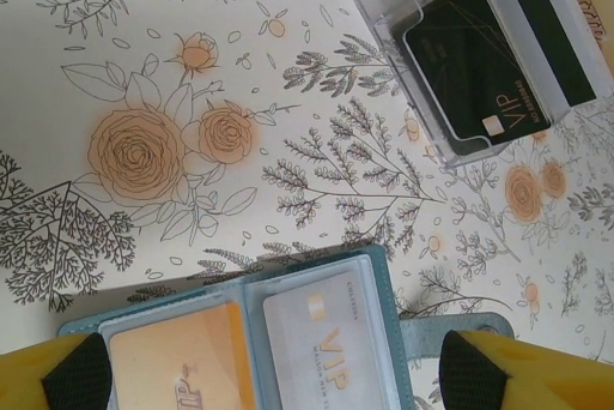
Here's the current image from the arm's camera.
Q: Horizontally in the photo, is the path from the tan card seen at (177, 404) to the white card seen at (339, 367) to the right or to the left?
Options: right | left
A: right
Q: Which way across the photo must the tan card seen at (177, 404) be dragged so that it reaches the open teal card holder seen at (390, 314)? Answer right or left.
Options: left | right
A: right
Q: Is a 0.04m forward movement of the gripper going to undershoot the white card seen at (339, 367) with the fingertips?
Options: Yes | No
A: Yes
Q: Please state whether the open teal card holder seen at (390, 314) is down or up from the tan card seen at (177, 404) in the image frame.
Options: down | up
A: up
